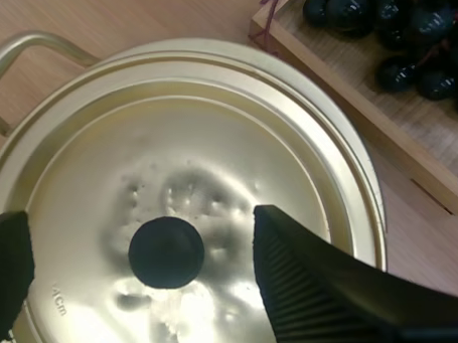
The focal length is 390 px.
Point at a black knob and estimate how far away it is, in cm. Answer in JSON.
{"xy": [166, 252], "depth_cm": 13.6}
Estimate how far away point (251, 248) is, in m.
0.16
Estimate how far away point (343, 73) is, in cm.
23.3
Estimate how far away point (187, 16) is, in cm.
25.5
